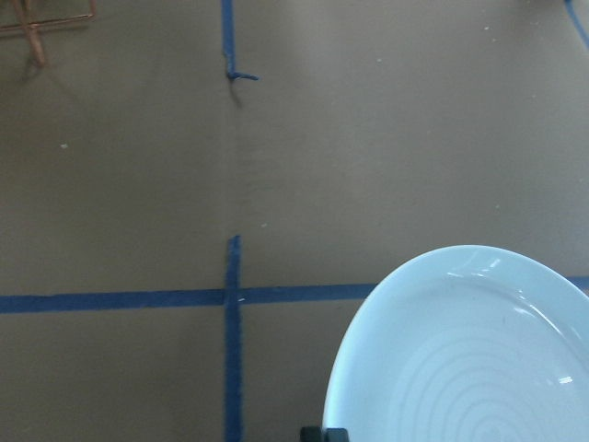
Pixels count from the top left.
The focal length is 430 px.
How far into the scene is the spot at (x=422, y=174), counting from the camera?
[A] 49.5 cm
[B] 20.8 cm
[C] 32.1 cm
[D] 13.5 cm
[C] 32.1 cm
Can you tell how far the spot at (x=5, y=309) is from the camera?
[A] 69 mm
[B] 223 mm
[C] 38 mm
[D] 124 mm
[B] 223 mm
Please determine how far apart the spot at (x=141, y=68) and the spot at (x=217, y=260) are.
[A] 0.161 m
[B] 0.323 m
[A] 0.161 m
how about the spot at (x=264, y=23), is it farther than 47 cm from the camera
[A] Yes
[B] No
[B] No
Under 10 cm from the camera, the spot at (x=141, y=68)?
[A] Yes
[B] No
[B] No
